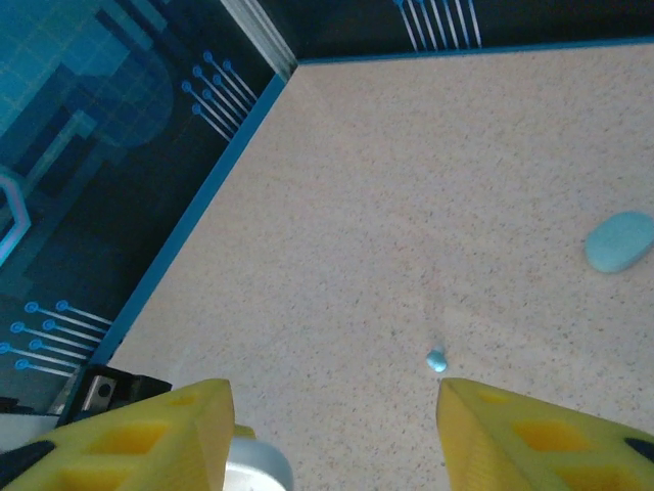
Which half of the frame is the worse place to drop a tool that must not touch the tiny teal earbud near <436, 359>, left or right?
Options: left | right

right

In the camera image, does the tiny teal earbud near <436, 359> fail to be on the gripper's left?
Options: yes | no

yes

